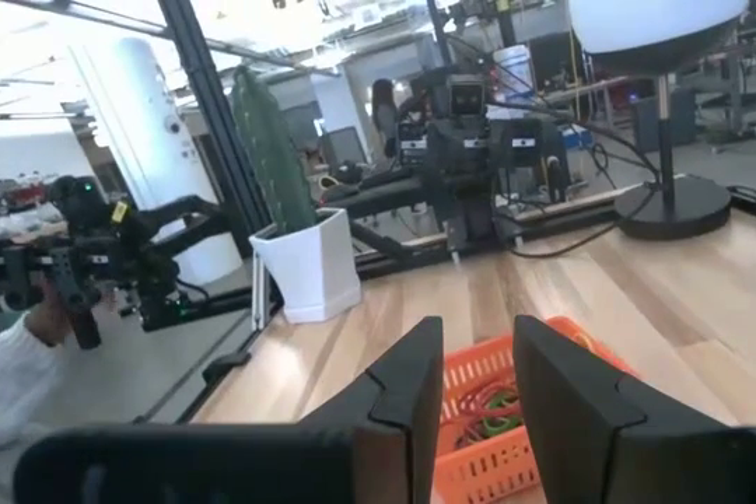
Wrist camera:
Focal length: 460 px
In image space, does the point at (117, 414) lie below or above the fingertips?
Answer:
below
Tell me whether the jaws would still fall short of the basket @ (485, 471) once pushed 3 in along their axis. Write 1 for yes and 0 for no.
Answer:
1
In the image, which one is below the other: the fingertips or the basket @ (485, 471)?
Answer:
the basket @ (485, 471)
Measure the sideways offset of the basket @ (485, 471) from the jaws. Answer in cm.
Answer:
right by 1.8
